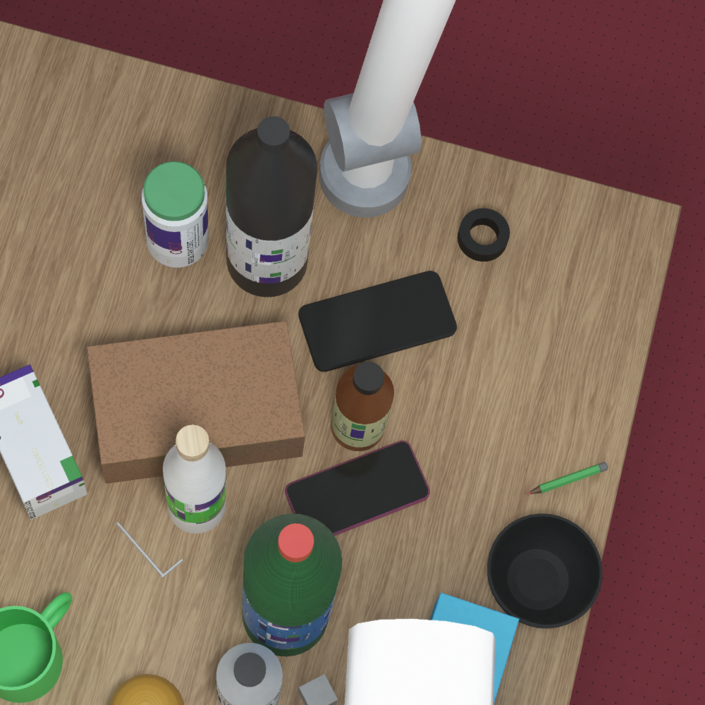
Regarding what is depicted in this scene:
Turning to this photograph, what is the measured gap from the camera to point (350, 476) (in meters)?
1.89

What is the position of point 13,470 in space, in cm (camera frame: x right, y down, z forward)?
(-33.6, 11.7, 180.6)

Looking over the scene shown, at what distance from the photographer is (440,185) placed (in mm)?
2017

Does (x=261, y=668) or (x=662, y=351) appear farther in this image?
(x=662, y=351)

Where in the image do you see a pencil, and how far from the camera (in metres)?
(569, 478), 1.905 metres

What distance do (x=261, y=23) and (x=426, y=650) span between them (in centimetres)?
214.3

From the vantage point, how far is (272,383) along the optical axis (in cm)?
185.0

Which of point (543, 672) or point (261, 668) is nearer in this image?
point (261, 668)

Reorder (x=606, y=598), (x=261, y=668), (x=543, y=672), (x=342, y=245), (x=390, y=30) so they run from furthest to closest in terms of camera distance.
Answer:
1. (x=606, y=598)
2. (x=342, y=245)
3. (x=543, y=672)
4. (x=261, y=668)
5. (x=390, y=30)

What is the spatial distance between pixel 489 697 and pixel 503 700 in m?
0.69

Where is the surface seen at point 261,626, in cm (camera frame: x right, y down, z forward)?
(-8.6, 25.9, 172.8)

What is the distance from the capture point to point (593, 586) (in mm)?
1842

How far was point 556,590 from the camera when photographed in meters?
1.87

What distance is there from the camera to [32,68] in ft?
6.67

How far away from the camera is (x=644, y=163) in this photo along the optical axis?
3091 millimetres

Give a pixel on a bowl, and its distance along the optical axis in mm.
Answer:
[544, 570], 1875 mm

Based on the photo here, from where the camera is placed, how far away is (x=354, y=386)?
5.831ft

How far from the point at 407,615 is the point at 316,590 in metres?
0.27

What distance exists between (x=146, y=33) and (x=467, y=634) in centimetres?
213.6
